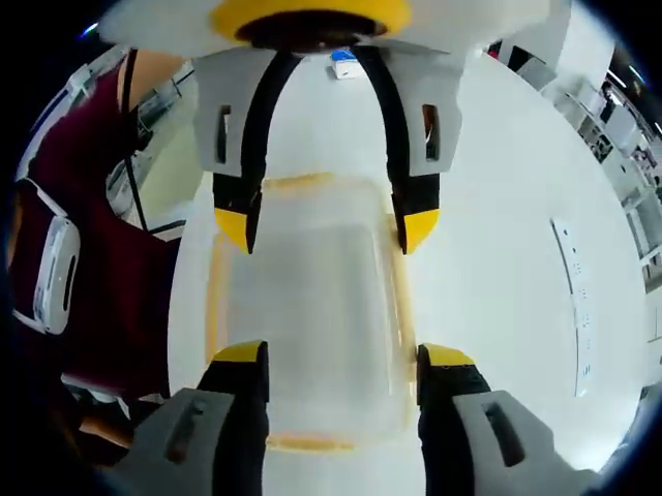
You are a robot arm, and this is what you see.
(1) which is nearer, pixel <317, 320> or pixel <336, 192>
Solution: pixel <317, 320>
(2) Now determine: pixel <309, 95> or pixel <288, 336>, which is farther from the camera?
Solution: pixel <309, 95>
(3) How much distance lies between pixel <288, 336> and pixel <342, 382>, point to point? (in millimeters) A rough figure will do. Just the number.
Solution: 70
